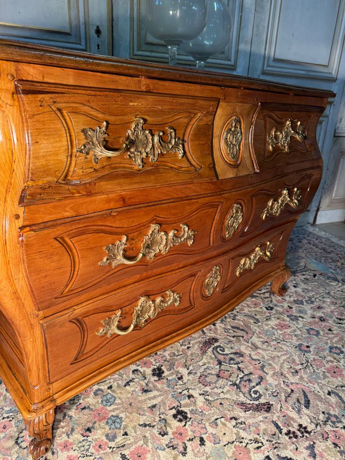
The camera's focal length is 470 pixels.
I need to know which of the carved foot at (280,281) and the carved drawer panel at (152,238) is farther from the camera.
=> the carved foot
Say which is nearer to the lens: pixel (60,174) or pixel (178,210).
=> pixel (60,174)
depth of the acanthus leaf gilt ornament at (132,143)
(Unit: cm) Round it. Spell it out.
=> one hundred seventeen centimetres
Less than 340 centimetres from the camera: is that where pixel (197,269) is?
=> yes
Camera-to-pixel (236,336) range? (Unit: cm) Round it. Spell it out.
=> one hundred ninety centimetres
